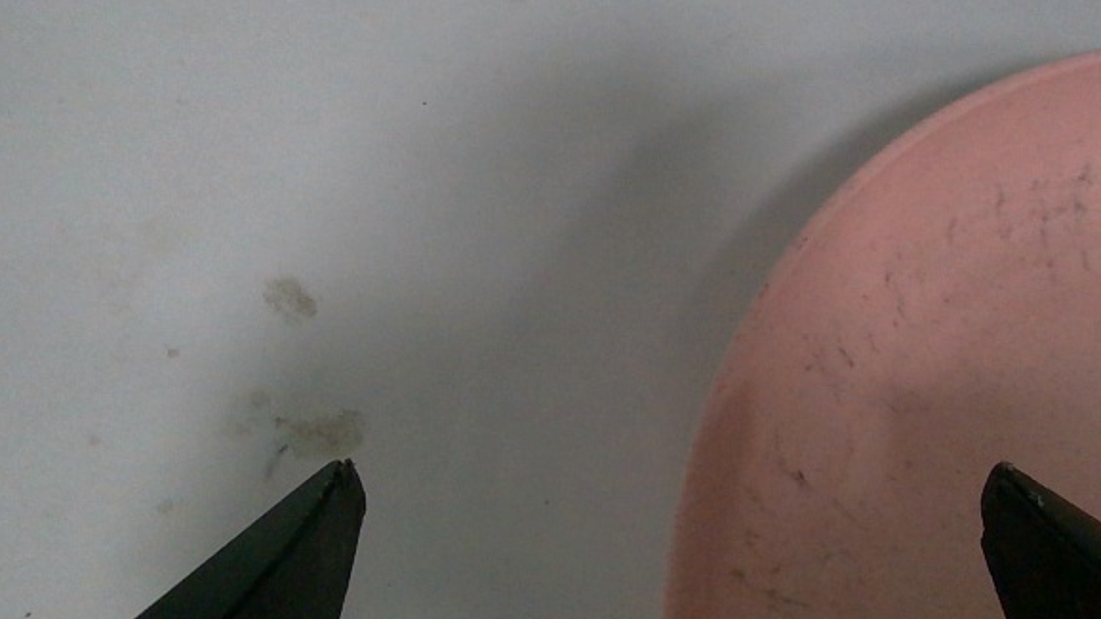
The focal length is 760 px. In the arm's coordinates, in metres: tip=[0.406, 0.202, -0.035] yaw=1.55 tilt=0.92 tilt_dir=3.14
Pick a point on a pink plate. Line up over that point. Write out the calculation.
Pink plate: pixel (981, 305)
Spot straight below the gripper: (635, 512)
Offset right in the picture ≈ 0.070 m
Offset up in the picture ≈ 0.040 m
Picture right, in the arm's axes = (cos(yaw), sin(yaw)) = (cos(1.55), sin(1.55)) = (0.021, 1.000)
Picture up, in the arm's axes = (-sin(yaw), cos(yaw)) = (-1.000, 0.021)
Move = offset right × picture right + offset up × picture up = 0.070 × (0.021, 1.000) + 0.040 × (-1.000, 0.021) = (-0.039, 0.071) m
Goal = tip + move = (0.406, 0.202) + (-0.039, 0.071) = (0.367, 0.273) m
Length of the move = √((-0.039)² + 0.071²) = 0.081 m
Already lined up (within 0.02 m)? 0.081 ≥ 0.02, so no
